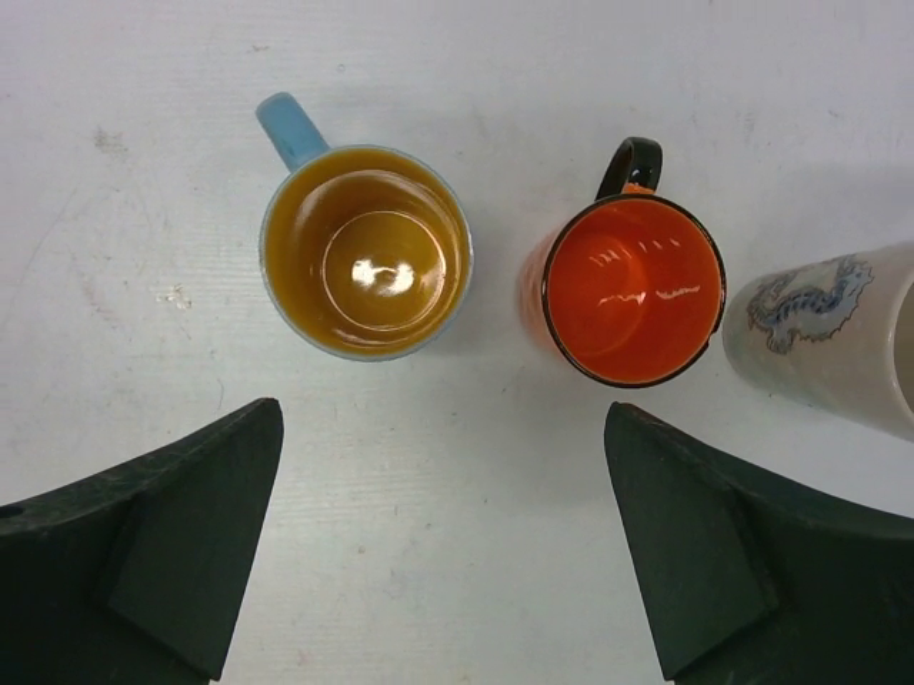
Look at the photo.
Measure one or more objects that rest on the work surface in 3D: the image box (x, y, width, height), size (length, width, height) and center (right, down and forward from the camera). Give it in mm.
1. blue and yellow mug: [257, 93, 216, 268], [108, 81, 113], [-40, -51, 274] mm

